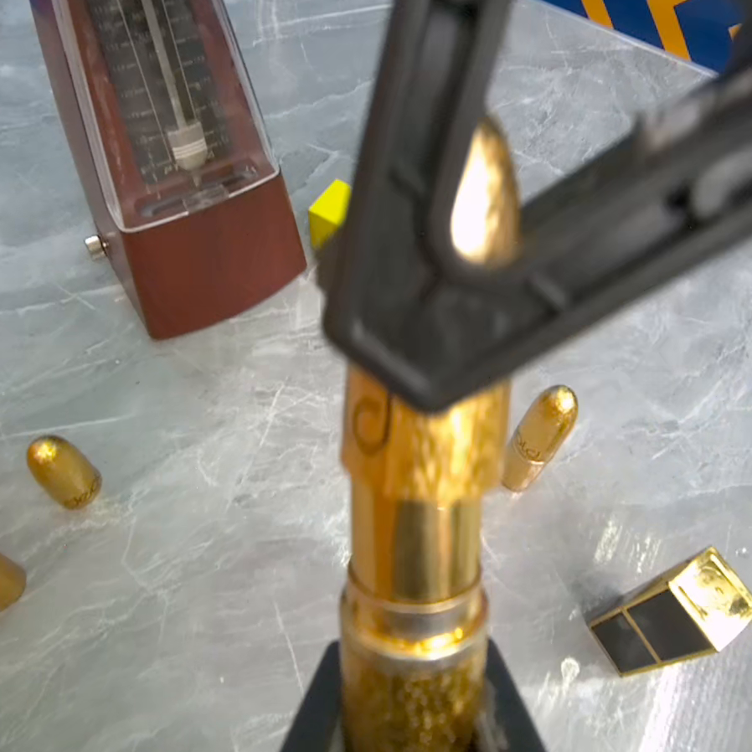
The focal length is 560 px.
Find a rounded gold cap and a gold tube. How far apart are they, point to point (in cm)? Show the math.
Rounded gold cap: pixel (70, 478), depth ≈ 23.4 cm
Gold tube: pixel (388, 656), depth ≈ 6.4 cm
Offset in the image plane ≈ 14.0 cm
Depth offset = 23.4 - 6.4 = 17.0 cm
Total distance = √(offset in the image plane² + depth offset²) = √(14.0² + 17.0²) = 22.0 cm
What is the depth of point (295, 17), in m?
0.46
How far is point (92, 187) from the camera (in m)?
0.27
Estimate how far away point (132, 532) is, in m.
0.24
